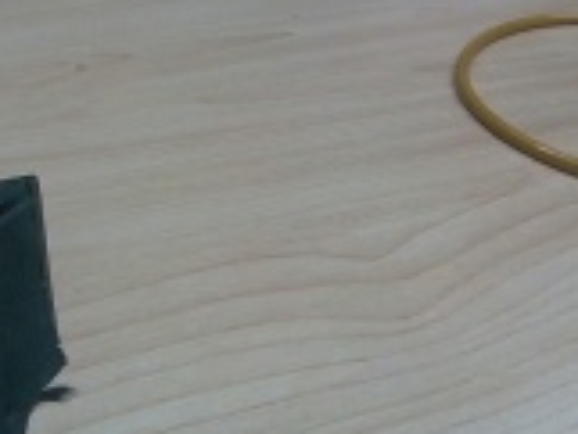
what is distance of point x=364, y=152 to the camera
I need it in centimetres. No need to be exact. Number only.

27

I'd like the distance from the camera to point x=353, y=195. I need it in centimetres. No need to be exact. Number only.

25

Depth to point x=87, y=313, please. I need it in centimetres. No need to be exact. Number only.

20

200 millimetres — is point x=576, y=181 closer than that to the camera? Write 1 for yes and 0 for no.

0

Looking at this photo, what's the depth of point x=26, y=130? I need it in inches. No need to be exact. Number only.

11

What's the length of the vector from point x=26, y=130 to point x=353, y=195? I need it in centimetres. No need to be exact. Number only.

12

